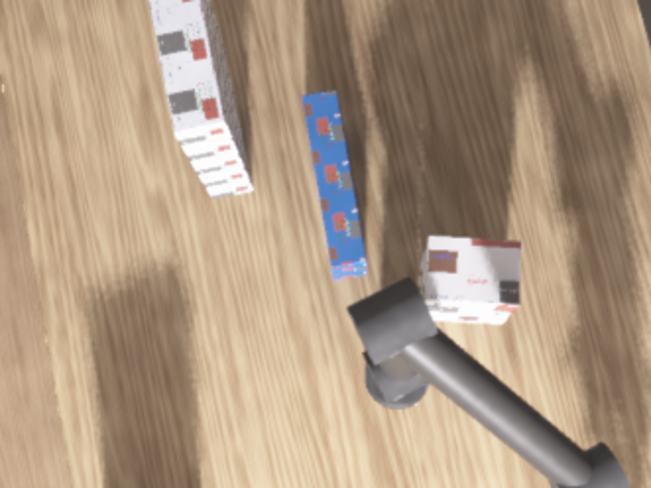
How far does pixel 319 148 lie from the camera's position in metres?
1.276

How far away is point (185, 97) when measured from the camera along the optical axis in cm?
109.2

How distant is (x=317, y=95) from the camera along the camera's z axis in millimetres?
1287

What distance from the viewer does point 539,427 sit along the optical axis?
1053 mm

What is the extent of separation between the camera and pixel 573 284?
132.9 centimetres

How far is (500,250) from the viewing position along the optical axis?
1171mm

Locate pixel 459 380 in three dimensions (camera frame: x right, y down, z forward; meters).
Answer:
(0.115, 0.118, 1.014)

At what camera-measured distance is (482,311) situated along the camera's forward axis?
4.029 ft

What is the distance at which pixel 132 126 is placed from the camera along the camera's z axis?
1.379m

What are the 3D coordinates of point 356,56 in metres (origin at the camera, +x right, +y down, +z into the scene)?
(0.037, -0.222, 1.386)

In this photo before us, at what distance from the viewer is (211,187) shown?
1309mm
